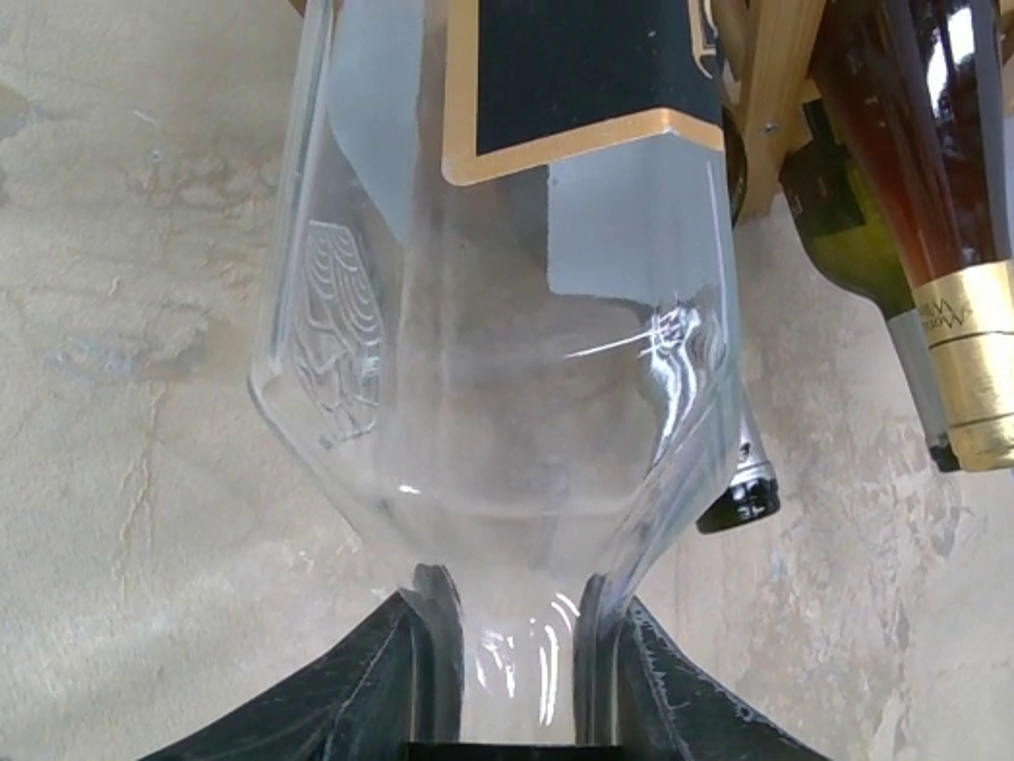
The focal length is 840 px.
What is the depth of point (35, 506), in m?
0.222
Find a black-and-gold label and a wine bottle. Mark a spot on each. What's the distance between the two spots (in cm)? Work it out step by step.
Black-and-gold label: pixel (579, 76), depth ≈ 10.7 cm
Wine bottle: pixel (749, 502), depth ≈ 25.1 cm
Gap across the image ≈ 8.1 cm
Depth gap = 25.1 - 10.7 = 14.4 cm
Distance = √(gap across the image² + depth gap²) = √(8.1² + 14.4²) = 16.5 cm
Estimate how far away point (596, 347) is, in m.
0.103
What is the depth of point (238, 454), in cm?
25.7
